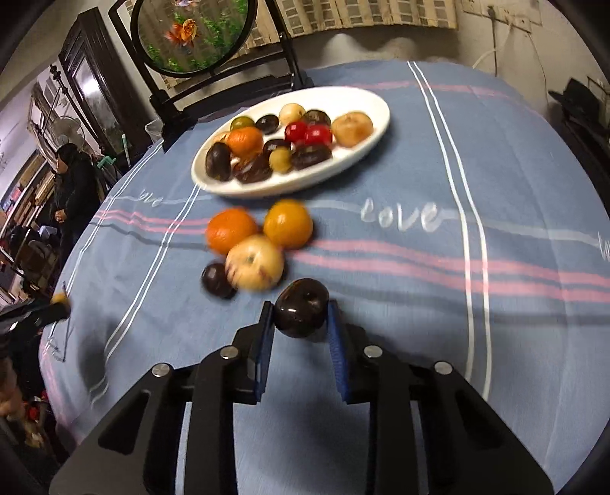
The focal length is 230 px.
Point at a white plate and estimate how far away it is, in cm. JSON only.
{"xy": [337, 100], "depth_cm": 29.1}
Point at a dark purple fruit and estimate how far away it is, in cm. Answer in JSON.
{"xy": [214, 282], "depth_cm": 16.9}
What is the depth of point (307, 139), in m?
0.23
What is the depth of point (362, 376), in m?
0.07
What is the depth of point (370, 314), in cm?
13.8
